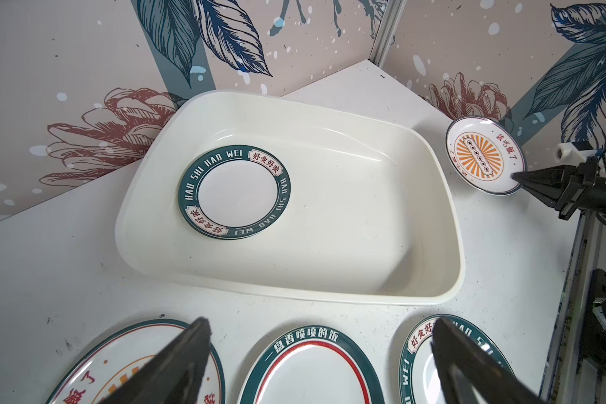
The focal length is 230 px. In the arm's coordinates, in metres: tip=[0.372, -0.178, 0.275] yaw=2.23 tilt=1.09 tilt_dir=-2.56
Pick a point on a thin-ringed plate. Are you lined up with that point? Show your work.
Thin-ringed plate: pixel (313, 368)
Spot straight below the gripper: (289, 357)
Error right in the image ≈ 0.033 m
Error up in the image ≈ -0.010 m
Image right, in the arm's axes = (cos(yaw), sin(yaw)) = (cos(2.23), sin(2.23)) = (-0.612, 0.790)
Image up, in the arm's axes = (-sin(yaw), cos(yaw)) = (-0.790, -0.612)
Move = error right × image right + error up × image up = 0.033 × (-0.612, 0.790) + (-0.010) × (-0.790, -0.612) = (-0.012, 0.032) m
Target = tip + move = (0.372, -0.178) + (-0.012, 0.032) = (0.360, -0.146) m
Length of the move = √((-0.012)² + 0.032²) = 0.034 m
Lined up (within 0.02 m)? 0.034 ≥ 0.02, so no
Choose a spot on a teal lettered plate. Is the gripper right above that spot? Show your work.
Teal lettered plate: pixel (419, 383)
Spot straight below the gripper: (289, 357)
Error right in the image ≈ 0.181 m
Error up in the image ≈ -0.028 m
Image right, in the arm's axes = (cos(yaw), sin(yaw)) = (cos(2.23), sin(2.23)) = (-0.612, 0.790)
Image up, in the arm's axes = (-sin(yaw), cos(yaw)) = (-0.790, -0.612)
Move = error right × image right + error up × image up = 0.181 × (-0.612, 0.790) + (-0.028) × (-0.790, -0.612) = (-0.089, 0.160) m
Target = tip + move = (0.372, -0.178) + (-0.089, 0.160) = (0.283, -0.018) m
Length of the move = √((-0.089)² + 0.160²) = 0.183 m
Lined up (within 0.02 m)? 0.183 ≥ 0.02, so no
